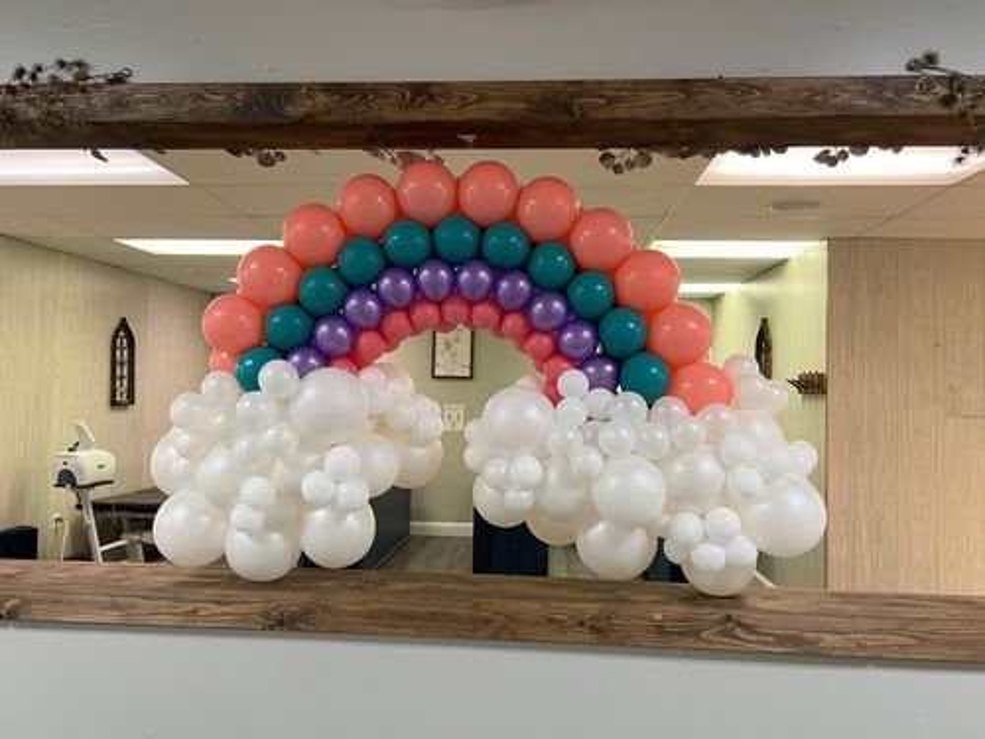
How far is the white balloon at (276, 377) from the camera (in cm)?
141.9
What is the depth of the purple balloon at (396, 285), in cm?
150.9
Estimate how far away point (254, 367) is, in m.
1.504
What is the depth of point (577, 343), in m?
1.477
